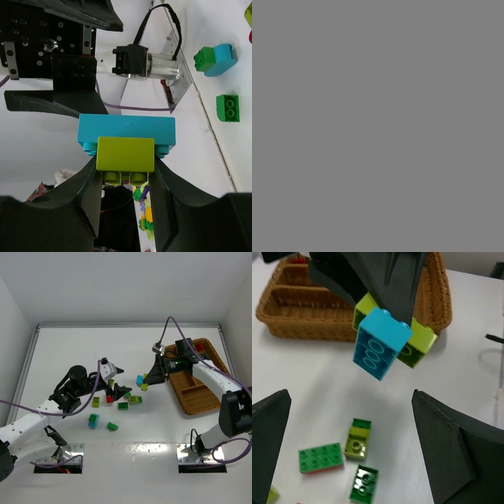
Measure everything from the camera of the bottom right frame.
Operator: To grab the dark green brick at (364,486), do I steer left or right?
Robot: It's right for the dark green brick at (364,486).
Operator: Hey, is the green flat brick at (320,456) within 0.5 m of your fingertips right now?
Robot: Yep
